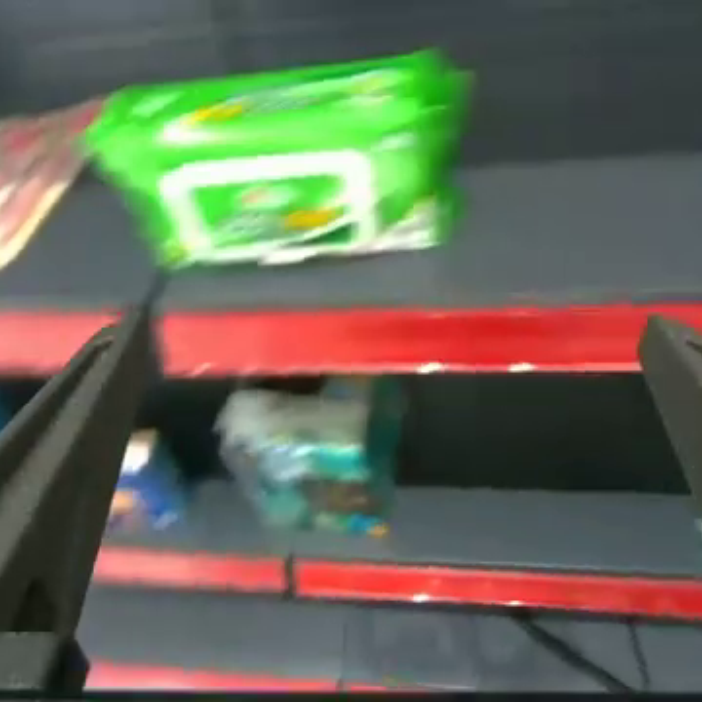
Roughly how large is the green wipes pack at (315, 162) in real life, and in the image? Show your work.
True size: about 19.2 cm
Endpoints: (119, 187), (452, 146)
Size in pixels = sqrt((452 - 119)^2 + (187 - 146)^2) = 336 px
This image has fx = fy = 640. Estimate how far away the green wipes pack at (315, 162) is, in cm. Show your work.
Distance = focal length * true size / size in pixels = 640 * 19.2 / 336 = 36.6 cm
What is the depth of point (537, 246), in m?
0.39
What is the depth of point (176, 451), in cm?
80.0
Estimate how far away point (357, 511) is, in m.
0.66
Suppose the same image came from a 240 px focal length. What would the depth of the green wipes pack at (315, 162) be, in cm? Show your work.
Distance = focal length * true size / size in pixels = 240 * 19.2 / 336 = 13.7 cm
